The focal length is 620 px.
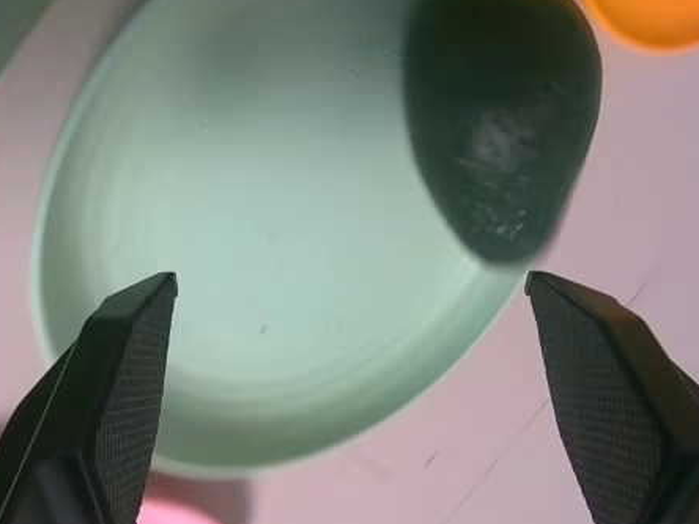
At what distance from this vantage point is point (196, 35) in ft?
0.512

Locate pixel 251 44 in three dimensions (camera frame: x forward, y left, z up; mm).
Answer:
(165, 27, 59)

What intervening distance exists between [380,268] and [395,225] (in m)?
0.018

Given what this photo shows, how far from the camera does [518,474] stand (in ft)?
1.330

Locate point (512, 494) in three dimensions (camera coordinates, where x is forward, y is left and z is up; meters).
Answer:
(0.417, -0.107, -0.154)

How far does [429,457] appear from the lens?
33.4 cm

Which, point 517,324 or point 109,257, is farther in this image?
point 517,324

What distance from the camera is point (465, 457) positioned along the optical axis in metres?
0.355

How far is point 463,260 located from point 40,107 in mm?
166

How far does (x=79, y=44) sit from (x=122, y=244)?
0.188 ft

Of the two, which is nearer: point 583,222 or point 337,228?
point 337,228

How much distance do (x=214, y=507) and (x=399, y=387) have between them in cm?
9.2

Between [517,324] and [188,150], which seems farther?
[517,324]

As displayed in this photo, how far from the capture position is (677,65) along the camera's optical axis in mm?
273

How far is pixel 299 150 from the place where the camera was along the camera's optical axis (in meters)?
0.189

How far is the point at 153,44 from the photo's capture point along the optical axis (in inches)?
5.99

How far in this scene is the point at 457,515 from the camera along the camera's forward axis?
0.388 m

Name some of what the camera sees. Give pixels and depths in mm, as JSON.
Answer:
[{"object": "mint green plate", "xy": [230, 241], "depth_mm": 193}, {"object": "dark green avocado", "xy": [501, 99], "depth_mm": 183}]
